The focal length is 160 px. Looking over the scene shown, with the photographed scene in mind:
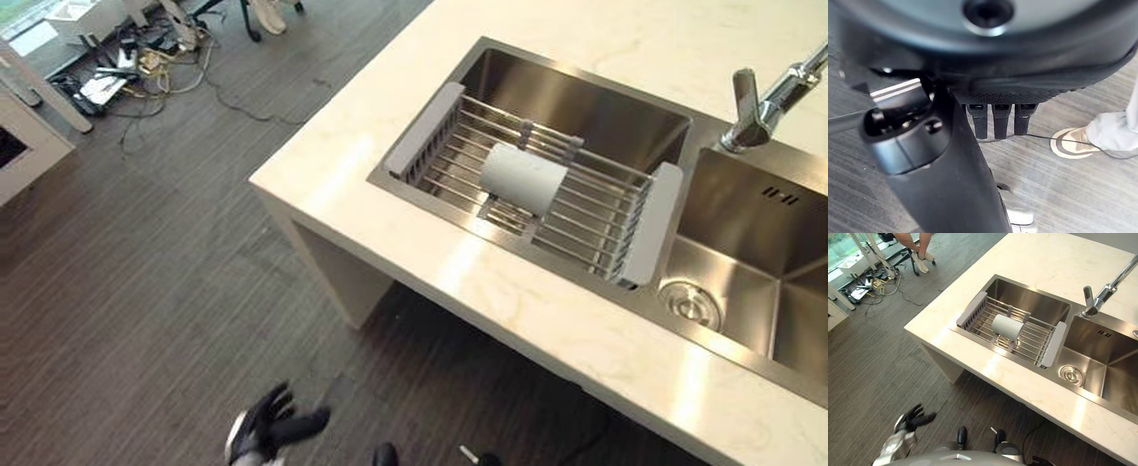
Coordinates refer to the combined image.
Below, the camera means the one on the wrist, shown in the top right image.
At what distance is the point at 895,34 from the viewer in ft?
0.15

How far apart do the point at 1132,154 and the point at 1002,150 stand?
453mm

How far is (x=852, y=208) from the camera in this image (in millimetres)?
558

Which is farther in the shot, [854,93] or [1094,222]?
[854,93]

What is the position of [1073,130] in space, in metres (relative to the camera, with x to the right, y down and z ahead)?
(0.324, 0.050, 0.572)

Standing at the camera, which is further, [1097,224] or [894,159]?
[1097,224]

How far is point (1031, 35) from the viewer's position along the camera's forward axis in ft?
0.16

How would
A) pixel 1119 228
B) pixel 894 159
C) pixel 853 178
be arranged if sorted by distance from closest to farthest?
pixel 894 159 < pixel 1119 228 < pixel 853 178

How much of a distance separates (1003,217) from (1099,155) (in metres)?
0.61

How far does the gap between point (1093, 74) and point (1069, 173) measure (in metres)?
0.59

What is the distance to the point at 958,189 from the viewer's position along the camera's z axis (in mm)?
62

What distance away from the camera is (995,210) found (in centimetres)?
8.4

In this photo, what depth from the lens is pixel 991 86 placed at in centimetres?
6.8

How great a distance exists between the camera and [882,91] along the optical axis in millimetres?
53

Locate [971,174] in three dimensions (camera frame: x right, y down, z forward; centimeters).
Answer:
(-0.5, 2.4, 6.7)

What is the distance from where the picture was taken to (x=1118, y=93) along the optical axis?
591 mm

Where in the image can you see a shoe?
[1074, 144]

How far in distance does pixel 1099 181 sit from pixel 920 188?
66.7 cm
